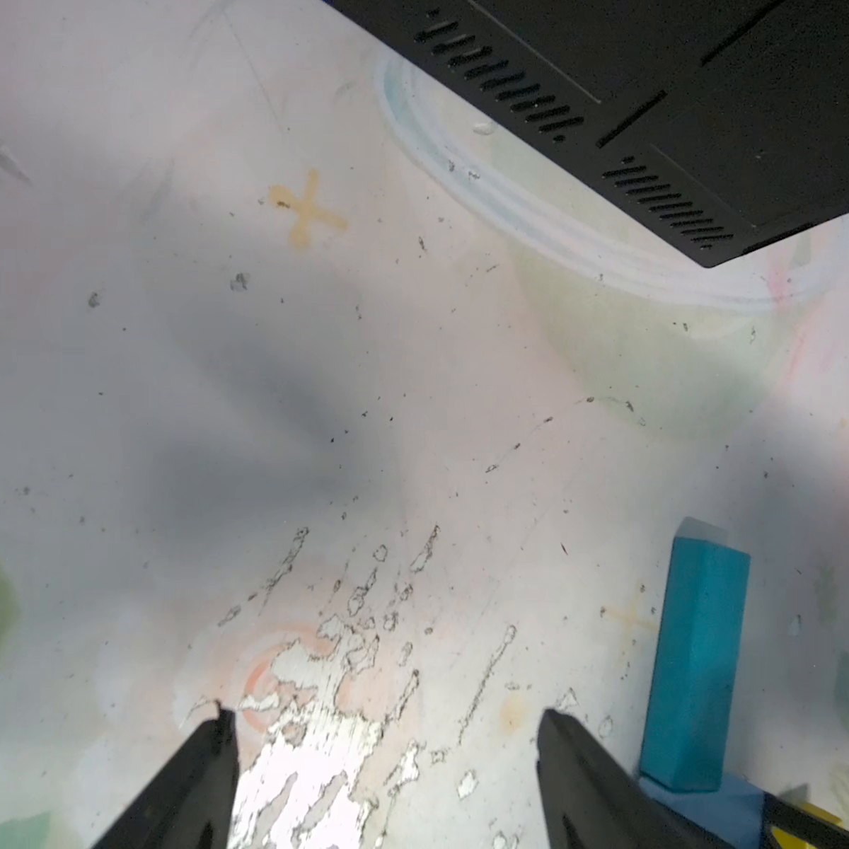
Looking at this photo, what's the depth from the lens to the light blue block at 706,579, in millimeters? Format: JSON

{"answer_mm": 187}

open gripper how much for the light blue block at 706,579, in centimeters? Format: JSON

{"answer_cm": 3.1}

